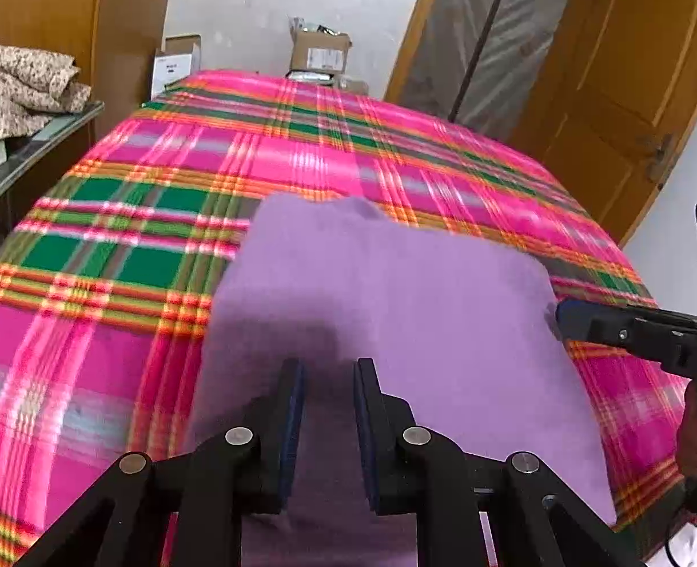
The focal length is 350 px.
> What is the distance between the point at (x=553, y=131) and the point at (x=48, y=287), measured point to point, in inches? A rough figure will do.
72 inches.
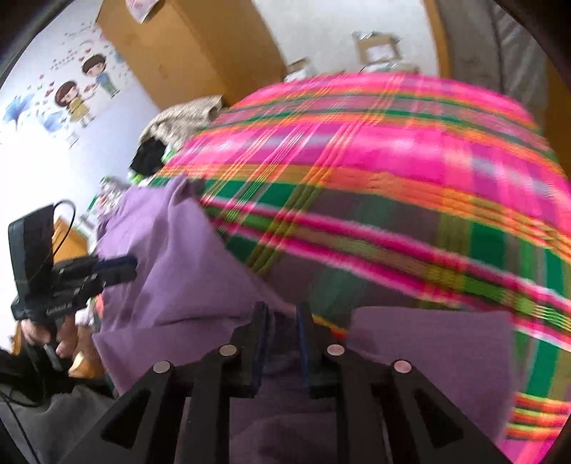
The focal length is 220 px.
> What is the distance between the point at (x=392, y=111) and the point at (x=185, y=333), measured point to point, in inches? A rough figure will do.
14 inches.
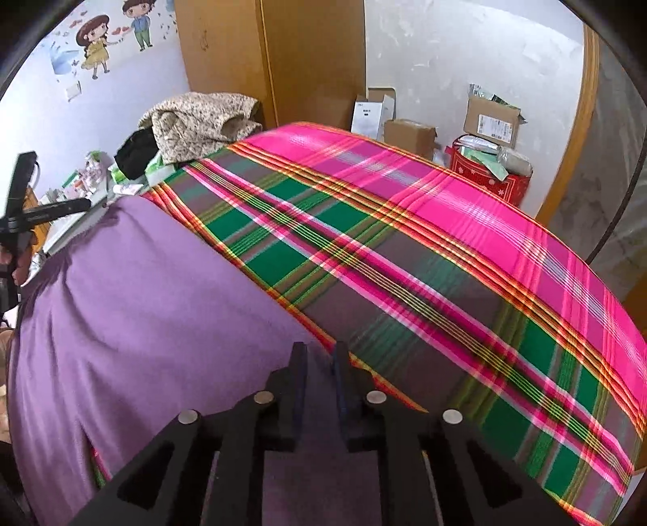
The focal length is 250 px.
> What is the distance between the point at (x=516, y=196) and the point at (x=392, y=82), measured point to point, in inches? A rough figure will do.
29 inches.
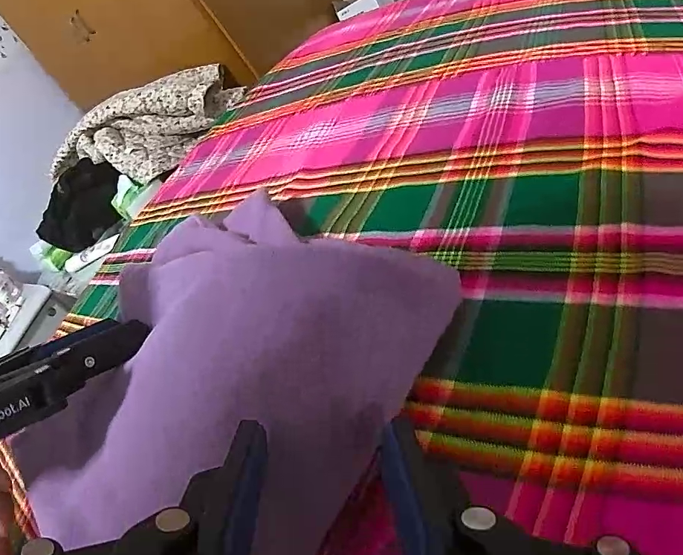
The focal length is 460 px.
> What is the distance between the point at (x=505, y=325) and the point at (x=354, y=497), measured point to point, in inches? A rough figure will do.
3 inches.
